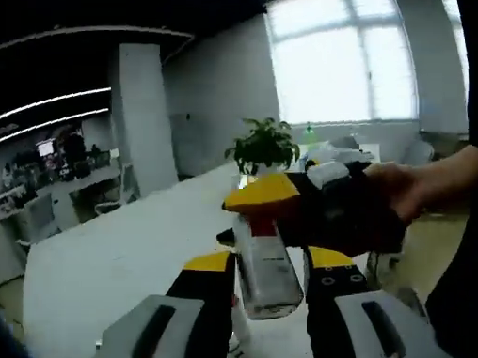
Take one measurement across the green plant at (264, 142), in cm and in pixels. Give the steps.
Actual size ≈ 38.0 cm
Edges: (225, 152), (291, 137)
Size in the image = sqrt((291 - 225)^2 + (152 - 137)^2) = 68 px
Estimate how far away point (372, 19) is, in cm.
169.6
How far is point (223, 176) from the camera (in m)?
1.35
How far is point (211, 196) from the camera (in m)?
1.00
